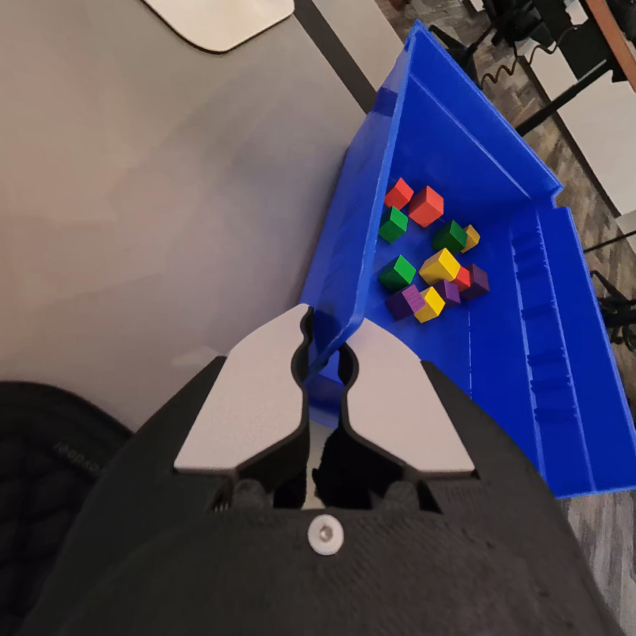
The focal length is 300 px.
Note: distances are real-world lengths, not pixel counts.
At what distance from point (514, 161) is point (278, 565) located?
1.199ft

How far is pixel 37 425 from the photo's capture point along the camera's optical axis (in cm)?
13.2

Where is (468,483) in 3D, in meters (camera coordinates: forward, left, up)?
(0.059, -0.031, -0.034)

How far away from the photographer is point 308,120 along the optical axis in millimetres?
291

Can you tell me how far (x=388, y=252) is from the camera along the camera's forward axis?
28.7cm

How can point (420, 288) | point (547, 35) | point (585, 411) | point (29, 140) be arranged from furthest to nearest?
point (547, 35), point (420, 288), point (585, 411), point (29, 140)

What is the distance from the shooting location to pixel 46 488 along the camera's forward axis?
12.5 centimetres

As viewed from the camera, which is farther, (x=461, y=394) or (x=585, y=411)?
(x=585, y=411)

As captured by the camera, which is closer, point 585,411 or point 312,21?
point 585,411

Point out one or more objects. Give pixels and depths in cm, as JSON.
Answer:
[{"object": "pale grey table", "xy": [126, 204], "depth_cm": 19.0}, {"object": "cubes", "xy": [440, 267], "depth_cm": 28.0}]

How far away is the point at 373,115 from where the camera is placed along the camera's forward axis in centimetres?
20.9

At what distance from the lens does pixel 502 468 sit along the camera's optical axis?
0.06 m

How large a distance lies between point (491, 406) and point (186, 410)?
0.874 ft

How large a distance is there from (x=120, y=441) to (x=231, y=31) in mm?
333

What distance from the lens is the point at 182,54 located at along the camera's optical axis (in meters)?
0.24

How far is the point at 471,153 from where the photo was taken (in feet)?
0.95

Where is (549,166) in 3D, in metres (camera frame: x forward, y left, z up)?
(2.885, -2.260, 1.471)

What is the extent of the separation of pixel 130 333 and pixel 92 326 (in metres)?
0.02
